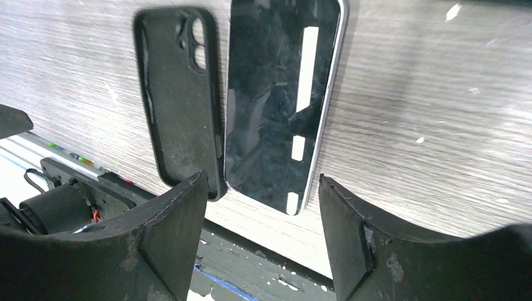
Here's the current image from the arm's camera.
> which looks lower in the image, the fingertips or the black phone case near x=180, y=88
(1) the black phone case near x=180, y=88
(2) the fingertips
2
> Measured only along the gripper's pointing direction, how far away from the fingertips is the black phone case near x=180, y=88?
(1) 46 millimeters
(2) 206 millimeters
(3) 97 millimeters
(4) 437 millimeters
3
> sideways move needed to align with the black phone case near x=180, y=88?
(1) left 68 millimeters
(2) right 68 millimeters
1
